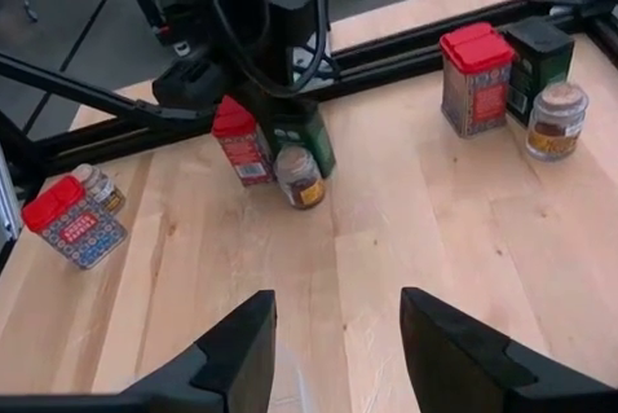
The horizontal offset in the image from the tool tip to the container at pixel [477, 51] is 15 cm to the right.
Along the gripper's pointing direction, the container at pixel [477, 51] lies ahead of the fingertips by 31 cm.
